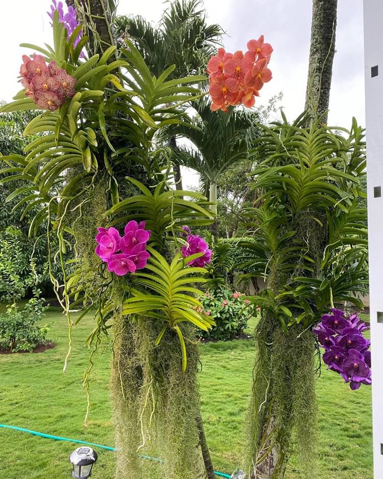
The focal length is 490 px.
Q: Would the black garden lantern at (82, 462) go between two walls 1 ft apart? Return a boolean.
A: true
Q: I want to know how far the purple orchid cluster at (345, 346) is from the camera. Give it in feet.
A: 5.6 ft from the camera.
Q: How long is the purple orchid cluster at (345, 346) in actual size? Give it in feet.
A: My estimate is 0.9 ft.
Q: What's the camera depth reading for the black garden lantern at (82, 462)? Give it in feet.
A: 6.3 ft, roughly.
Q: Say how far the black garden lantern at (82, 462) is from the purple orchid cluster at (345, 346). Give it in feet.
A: Straight line: 3.7 ft.
